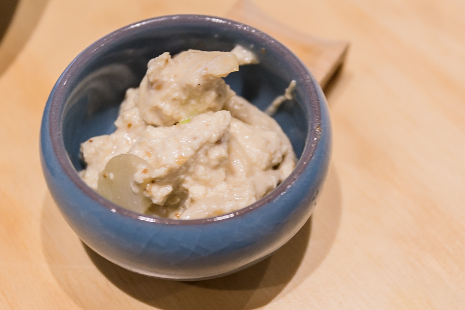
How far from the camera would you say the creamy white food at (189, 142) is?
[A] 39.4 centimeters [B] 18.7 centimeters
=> B
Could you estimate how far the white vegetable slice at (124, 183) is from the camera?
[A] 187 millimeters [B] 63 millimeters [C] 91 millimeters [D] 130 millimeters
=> A
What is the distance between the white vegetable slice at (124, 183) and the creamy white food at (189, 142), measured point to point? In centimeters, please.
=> 2.3 centimeters.
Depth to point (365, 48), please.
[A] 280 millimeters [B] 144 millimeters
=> A
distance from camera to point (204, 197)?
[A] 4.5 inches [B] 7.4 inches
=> B
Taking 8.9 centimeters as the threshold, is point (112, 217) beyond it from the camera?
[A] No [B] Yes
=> B
